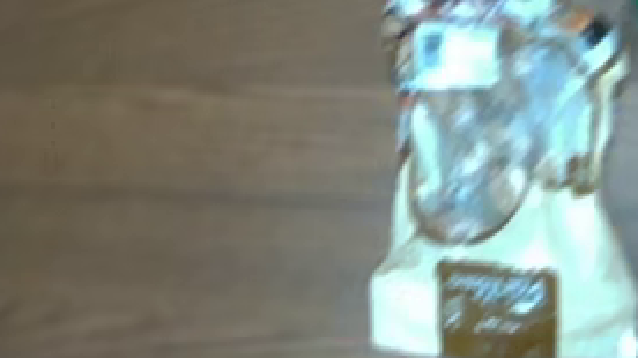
How much is the width of the white barcode label located at x=456, y=49?
1) 31 mm
2) 12 mm
3) 19 mm
4) 50 mm
4
What depth would a depth sensor at the camera report for the white barcode label located at x=456, y=49?
1) 245 mm
2) 800 mm
3) 442 mm
4) 135 mm
3
